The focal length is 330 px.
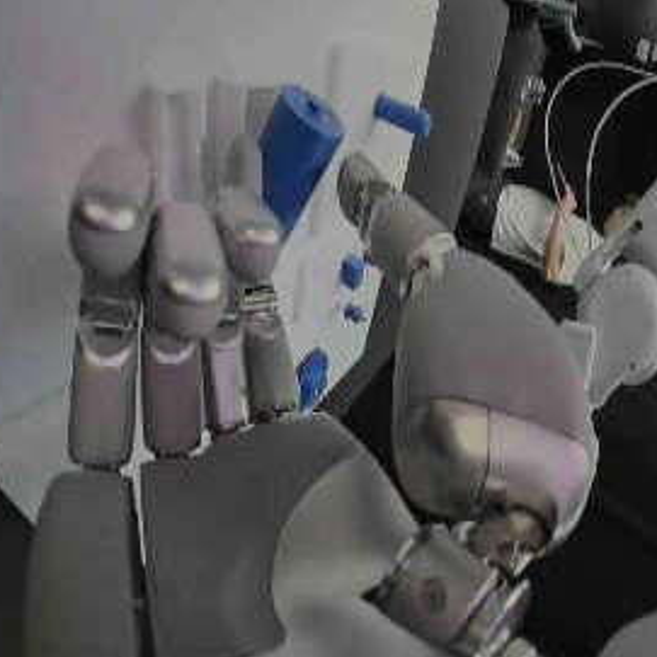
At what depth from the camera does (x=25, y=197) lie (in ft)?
0.248

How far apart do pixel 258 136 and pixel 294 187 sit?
0.033 m

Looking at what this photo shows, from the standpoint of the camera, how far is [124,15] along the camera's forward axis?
0.236 ft

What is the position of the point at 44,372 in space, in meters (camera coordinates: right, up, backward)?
(-0.122, -0.023, -0.110)

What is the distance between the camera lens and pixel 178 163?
0.118 meters

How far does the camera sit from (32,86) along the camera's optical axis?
0.061 metres

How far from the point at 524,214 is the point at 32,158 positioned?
1649mm

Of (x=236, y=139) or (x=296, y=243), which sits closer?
(x=236, y=139)

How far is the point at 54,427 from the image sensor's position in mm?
125

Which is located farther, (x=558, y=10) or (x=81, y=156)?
(x=558, y=10)

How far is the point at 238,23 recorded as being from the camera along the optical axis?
0.346 ft

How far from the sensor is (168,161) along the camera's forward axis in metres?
0.114

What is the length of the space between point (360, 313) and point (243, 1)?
10.41 inches

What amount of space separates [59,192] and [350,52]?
0.556ft

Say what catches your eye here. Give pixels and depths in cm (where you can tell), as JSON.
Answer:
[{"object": "board", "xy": [23, 10]}, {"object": "thick blue cylinder", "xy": [301, 146], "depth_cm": 12.3}]

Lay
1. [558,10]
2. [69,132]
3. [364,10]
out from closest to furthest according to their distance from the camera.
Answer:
[69,132] < [364,10] < [558,10]

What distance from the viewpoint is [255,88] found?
129mm

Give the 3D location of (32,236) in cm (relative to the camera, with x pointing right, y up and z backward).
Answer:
(-10.5, 2.0, -8.4)
